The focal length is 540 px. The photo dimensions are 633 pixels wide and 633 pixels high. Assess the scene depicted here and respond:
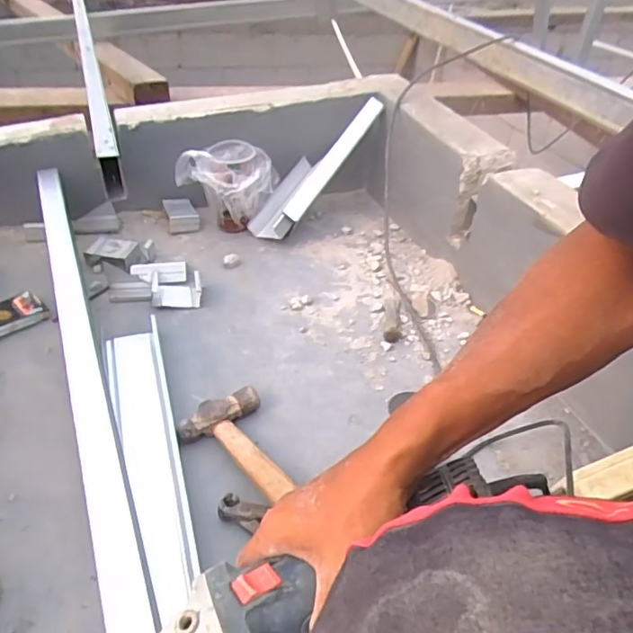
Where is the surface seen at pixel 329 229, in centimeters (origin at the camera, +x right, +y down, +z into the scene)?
(2.6, -17.6, 110.6)

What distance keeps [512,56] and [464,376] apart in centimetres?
118.8

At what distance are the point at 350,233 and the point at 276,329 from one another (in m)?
0.34

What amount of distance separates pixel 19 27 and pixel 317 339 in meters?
1.99

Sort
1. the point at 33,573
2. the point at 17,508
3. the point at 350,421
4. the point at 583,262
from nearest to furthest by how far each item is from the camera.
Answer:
the point at 583,262, the point at 33,573, the point at 17,508, the point at 350,421

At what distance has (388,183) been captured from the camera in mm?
1059

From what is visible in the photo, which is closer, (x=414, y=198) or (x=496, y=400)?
(x=496, y=400)

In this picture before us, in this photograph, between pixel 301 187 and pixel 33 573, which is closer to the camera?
pixel 33 573

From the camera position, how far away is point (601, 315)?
35.1 cm

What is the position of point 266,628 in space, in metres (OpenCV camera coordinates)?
(-0.031, 0.194, 0.339)

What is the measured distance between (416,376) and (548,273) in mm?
442

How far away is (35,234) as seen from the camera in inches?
38.38

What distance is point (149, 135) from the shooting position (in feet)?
3.31

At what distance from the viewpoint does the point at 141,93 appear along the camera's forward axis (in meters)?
1.72

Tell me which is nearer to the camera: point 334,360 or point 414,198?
point 334,360

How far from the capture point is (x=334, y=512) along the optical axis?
1.144 ft

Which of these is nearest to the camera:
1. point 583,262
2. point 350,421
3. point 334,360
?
point 583,262

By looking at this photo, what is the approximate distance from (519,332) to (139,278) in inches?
27.09

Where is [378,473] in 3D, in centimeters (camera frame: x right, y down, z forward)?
(3.9, 10.0, 34.8)

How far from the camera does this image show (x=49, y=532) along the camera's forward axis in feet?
1.88

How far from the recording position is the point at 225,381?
0.77 m

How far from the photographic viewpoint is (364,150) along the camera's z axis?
3.700 ft

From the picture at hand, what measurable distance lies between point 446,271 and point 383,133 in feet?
1.12
